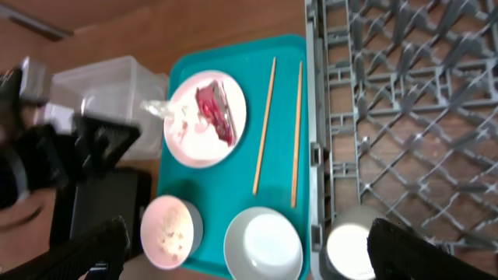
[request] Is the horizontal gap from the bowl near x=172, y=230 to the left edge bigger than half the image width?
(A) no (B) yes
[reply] (A)
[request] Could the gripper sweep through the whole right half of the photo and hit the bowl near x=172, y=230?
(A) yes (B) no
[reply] (B)
